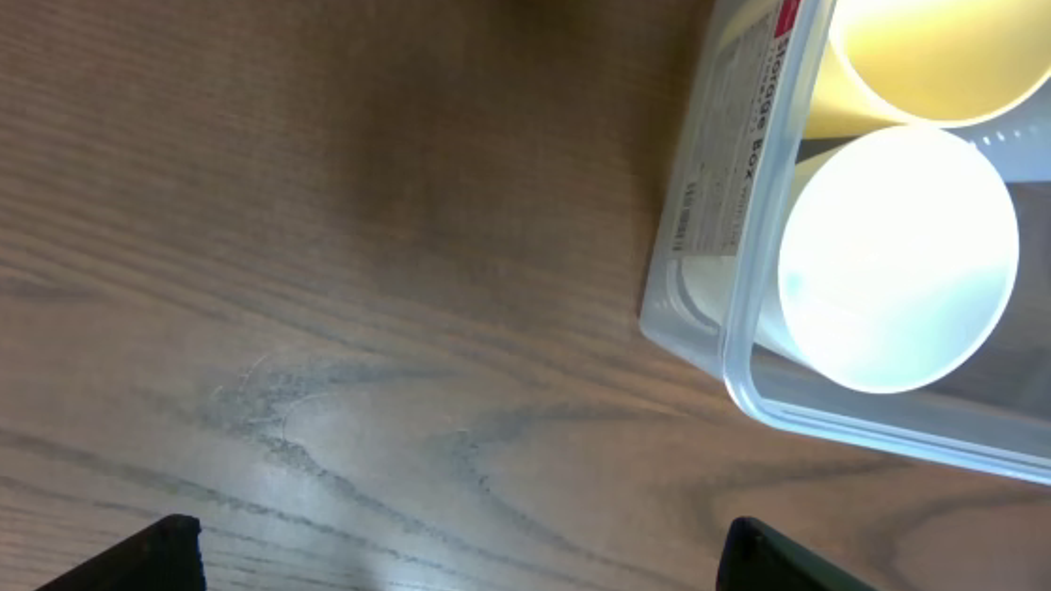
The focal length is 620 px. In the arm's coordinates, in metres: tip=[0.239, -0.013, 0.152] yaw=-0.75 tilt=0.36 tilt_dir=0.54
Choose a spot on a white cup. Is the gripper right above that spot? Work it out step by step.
White cup: at (886, 298)
Spot straight below the gripper: (410, 376)
Offset right in the picture ≈ 0.142 m
Offset up in the picture ≈ 0.038 m
Picture right, in the arm's axes = (cos(yaw), sin(yaw)) = (cos(-0.75), sin(-0.75)) = (0.732, -0.682)
Picture up, in the arm's axes = (-sin(yaw), cos(yaw)) = (0.682, 0.732)
Move = offset right × picture right + offset up × picture up = 0.142 × (0.732, -0.682) + 0.038 × (0.682, 0.732) = (0.130, -0.069) m
Target = tip + move = (0.239, -0.013) + (0.130, -0.069) = (0.369, -0.082) m
Distance to move = √(0.130² + (-0.069)²) = 0.147 m
Lined up (within 0.02 m)? 0.147 ≥ 0.02, so no
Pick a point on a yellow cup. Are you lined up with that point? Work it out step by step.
Yellow cup: at (935, 59)
Spot straight below the gripper: (410, 376)
Offset right in the picture ≈ 0.163 m
Offset up in the picture ≈ 0.114 m
Picture right, in the arm's axes = (cos(yaw), sin(yaw)) = (cos(-0.75), sin(-0.75)) = (0.732, -0.682)
Picture up, in the arm's axes = (-sin(yaw), cos(yaw)) = (0.682, 0.732)
Move = offset right × picture right + offset up × picture up = 0.163 × (0.732, -0.682) + 0.114 × (0.682, 0.732) = (0.197, -0.028) m
Target = tip + move = (0.239, -0.013) + (0.197, -0.028) = (0.436, -0.041) m
Distance to move = √(0.197² + (-0.028)²) = 0.199 m
Lined up (within 0.02 m)? 0.199 ≥ 0.02, so no
